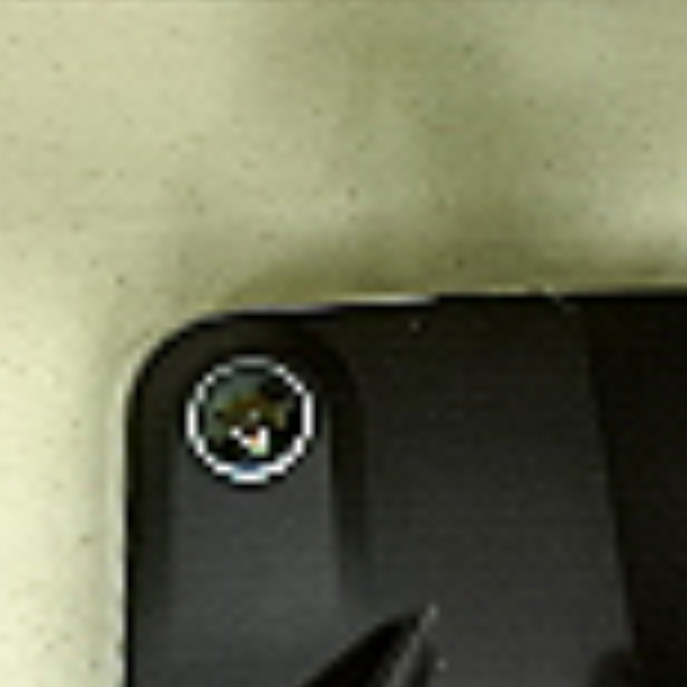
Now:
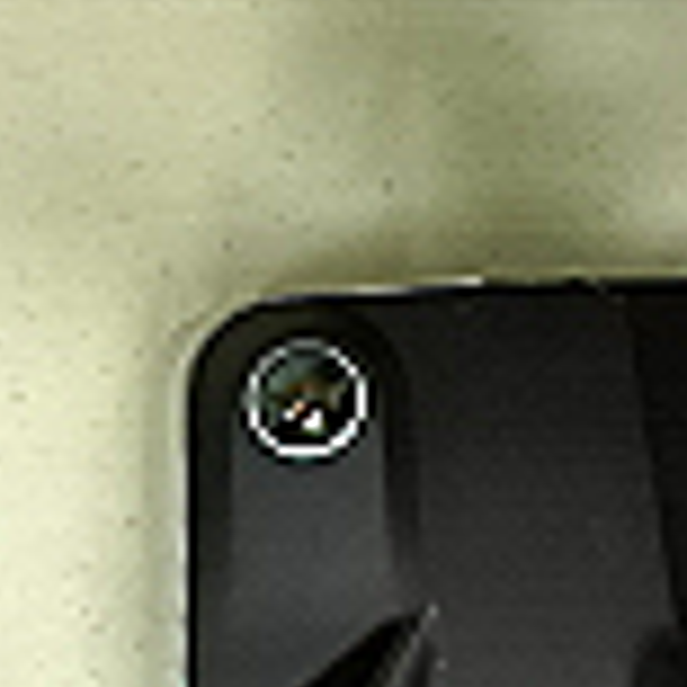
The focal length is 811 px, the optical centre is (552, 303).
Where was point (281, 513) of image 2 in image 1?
[223, 535]
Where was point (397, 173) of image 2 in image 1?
[361, 182]
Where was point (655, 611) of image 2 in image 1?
[611, 629]
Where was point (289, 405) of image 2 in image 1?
[235, 424]
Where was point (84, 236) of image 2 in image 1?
[38, 247]
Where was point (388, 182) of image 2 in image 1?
[352, 191]
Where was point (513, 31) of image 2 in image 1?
[480, 38]
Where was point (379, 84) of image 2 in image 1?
[343, 92]
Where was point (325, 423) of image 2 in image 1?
[270, 442]
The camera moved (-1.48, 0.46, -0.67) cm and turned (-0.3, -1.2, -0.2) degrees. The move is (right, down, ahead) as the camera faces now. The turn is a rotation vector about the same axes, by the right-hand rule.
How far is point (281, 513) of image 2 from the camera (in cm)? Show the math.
In image 1: (223, 535)
Lens distortion: small
Without the rotation = (223, 535) rotated by (0.3, 1.2, 0.2) degrees = (242, 527)
Shift in x = 242 - 281 = -39 px
Pixels from centre = 242 - 552 = -310 px
Depth = (focal length * move right - pixels from centre * move ahead) / shift = (811 * (-1.48) - (-310) * (-0.67)) / (-39) = (-1200.28 - 207.7) / (-39) = -1407.98 / (-39) = 36.1 cm
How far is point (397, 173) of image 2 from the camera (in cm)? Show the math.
In image 1: (361, 182)
Lens distortion: small
Without the rotation = (361, 182) rotated by (0.3, 1.2, 0.2) degrees = (379, 178)
Shift in x = 379 - 397 = -18 px
Pixels from centre = 379 - 552 = -173 px
Depth = (focal length * move right - pixels from centre * move ahead) / shift = (811 * (-1.48) - (-173) * (-0.67)) / (-18) = (-1200.28 - 115.91) / (-18) = -1316.19 / (-18) = 73.1 cm
